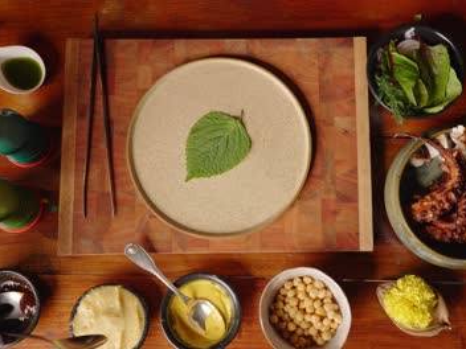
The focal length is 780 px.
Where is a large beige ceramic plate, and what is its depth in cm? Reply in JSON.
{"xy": [232, 187], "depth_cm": 112.9}
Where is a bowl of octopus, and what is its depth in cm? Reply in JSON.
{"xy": [458, 197], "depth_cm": 109.1}
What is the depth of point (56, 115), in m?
1.181
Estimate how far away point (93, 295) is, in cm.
110.0
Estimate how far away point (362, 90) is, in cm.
116.0
